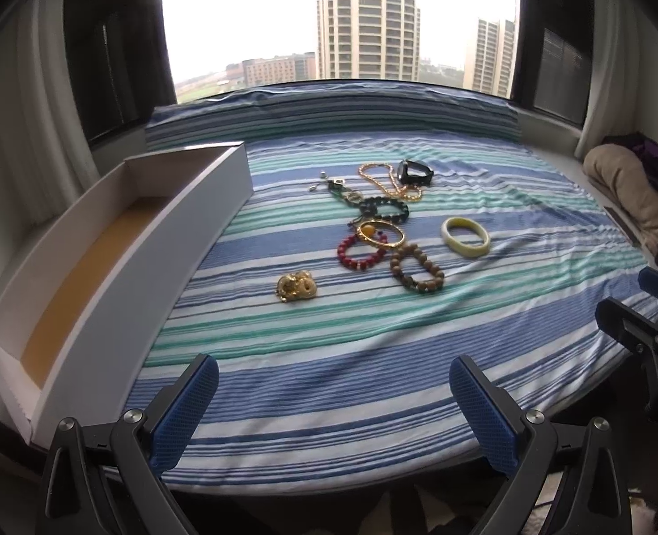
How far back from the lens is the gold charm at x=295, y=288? 31cm
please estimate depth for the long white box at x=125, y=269 22cm
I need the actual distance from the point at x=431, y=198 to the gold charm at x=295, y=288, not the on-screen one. 30cm
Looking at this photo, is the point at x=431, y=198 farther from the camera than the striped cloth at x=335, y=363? Yes
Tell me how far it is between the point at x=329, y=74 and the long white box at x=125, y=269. 86cm
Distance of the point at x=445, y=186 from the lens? 49cm
